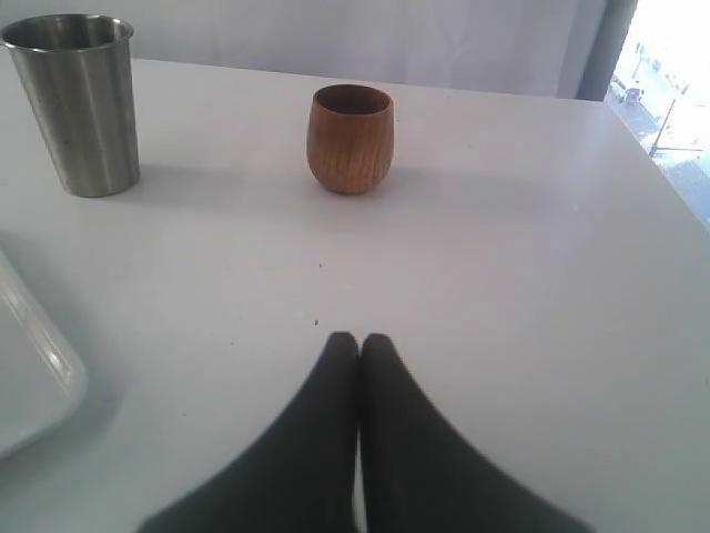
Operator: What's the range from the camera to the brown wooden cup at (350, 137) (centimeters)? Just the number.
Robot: 44
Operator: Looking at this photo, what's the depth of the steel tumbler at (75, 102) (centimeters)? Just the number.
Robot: 40
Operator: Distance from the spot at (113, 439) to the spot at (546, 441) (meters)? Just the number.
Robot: 0.23
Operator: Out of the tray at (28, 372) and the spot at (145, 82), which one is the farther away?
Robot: spot at (145, 82)
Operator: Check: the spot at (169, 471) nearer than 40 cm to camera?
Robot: yes
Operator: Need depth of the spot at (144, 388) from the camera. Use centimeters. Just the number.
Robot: 31
